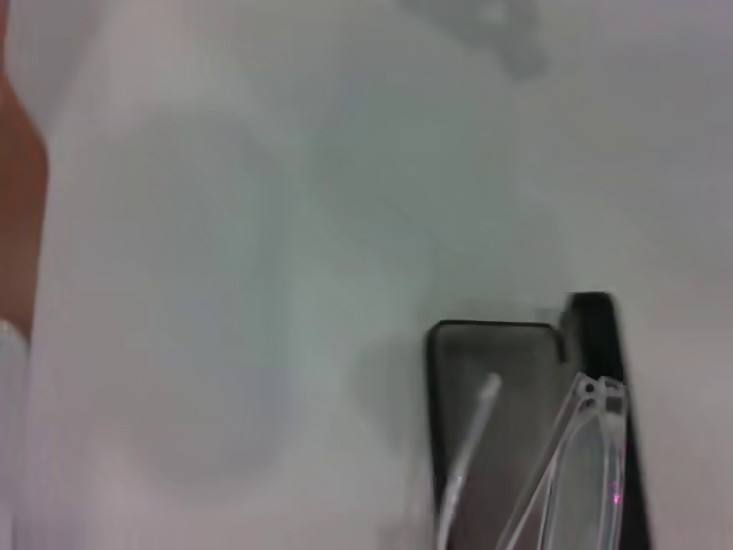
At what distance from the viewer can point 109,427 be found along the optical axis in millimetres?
267

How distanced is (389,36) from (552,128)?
10.0 centimetres

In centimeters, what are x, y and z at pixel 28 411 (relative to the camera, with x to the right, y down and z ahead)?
(-12.8, 5.0, 26.0)

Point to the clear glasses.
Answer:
[581,460]

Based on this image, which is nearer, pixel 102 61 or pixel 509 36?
pixel 102 61

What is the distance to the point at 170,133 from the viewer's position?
0.31m

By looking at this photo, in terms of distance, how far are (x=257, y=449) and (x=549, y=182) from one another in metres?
0.20

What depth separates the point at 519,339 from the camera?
0.32m

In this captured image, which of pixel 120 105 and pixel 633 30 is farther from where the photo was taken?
pixel 633 30

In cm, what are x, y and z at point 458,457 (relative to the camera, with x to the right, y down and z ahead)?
(3.6, 7.7, 29.7)

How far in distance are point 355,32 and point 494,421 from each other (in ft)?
0.67

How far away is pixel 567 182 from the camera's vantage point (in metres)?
0.37

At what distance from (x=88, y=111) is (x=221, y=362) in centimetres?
12.2

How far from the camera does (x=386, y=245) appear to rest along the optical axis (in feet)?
1.07

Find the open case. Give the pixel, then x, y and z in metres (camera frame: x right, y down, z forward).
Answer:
(493, 391), at (0.053, 0.051, 0.310)

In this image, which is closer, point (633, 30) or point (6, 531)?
point (6, 531)

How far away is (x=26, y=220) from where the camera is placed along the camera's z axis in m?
0.28

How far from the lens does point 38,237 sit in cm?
27.9

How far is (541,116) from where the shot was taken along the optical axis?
1.234ft
